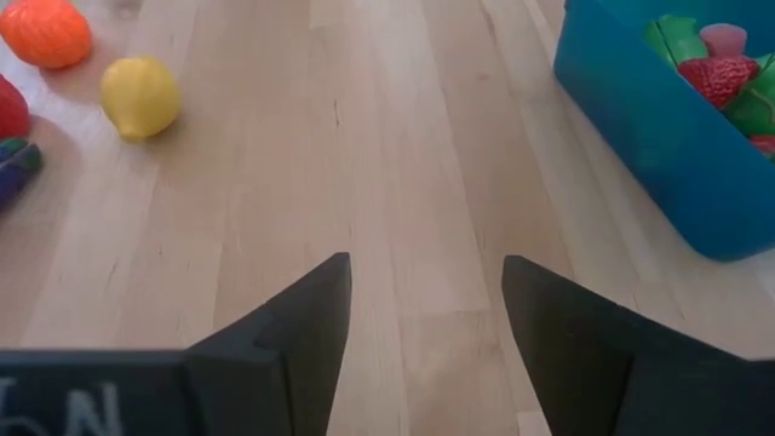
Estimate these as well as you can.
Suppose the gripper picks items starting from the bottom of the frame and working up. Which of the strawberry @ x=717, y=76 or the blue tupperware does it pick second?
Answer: the strawberry
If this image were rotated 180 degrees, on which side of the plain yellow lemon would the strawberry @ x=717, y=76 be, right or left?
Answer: left
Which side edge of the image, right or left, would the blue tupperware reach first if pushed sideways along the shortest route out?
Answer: right
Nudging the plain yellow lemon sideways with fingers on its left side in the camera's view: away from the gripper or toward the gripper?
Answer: toward the gripper
